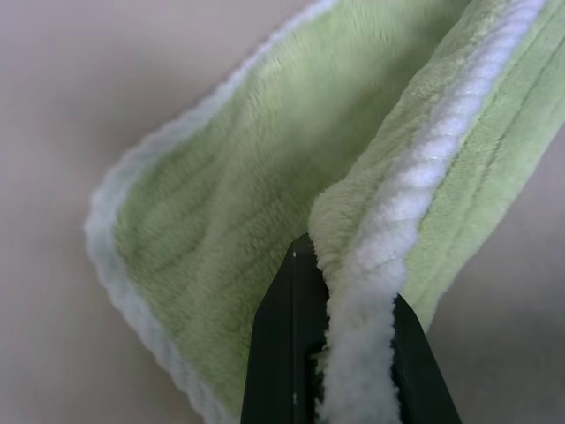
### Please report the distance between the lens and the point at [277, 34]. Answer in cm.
14.9

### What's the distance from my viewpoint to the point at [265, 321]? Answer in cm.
6.5

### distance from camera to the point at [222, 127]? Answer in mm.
125

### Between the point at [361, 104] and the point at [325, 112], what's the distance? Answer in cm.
1.6

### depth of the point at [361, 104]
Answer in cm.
13.8

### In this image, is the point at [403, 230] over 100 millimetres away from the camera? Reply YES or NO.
NO.

